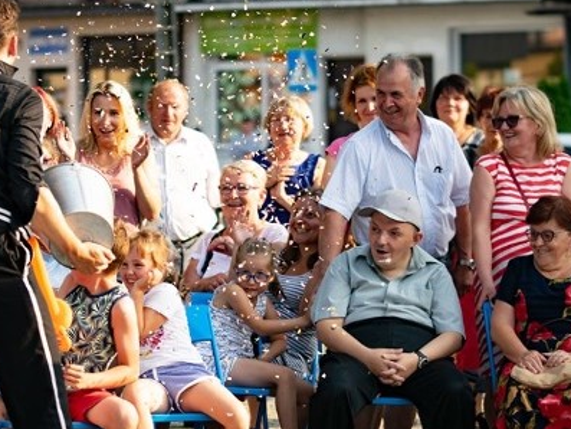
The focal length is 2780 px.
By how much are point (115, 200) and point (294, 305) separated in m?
1.29

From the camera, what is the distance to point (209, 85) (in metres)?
54.4

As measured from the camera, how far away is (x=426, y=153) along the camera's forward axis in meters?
13.8

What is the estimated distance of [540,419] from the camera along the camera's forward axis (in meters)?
12.4

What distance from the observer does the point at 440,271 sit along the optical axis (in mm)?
13055

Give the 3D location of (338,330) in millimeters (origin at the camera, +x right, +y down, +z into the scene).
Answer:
(247, 538, 12898)

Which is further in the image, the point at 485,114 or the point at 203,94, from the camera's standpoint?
the point at 203,94

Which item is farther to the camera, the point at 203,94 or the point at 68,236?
the point at 203,94

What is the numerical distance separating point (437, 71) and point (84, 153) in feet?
128

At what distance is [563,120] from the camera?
47457 mm

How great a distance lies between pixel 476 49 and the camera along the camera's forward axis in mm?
53885

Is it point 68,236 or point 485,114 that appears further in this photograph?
point 485,114

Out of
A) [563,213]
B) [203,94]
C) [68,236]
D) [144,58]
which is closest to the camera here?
[68,236]

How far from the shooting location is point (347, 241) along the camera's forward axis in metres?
14.0

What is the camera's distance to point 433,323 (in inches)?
511

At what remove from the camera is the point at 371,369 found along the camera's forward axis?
41.7 ft

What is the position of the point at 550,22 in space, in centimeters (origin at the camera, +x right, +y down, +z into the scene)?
(502, -364, 5279)

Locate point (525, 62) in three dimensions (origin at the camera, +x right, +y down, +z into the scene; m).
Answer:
(4.61, -2.91, 53.34)

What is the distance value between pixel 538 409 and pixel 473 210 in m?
1.42

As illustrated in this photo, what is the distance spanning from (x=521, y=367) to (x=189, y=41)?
4227 centimetres

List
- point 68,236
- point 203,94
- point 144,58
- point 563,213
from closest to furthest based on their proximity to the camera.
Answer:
point 68,236, point 563,213, point 144,58, point 203,94

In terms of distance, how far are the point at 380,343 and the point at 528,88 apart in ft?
5.37

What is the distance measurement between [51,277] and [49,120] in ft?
5.49
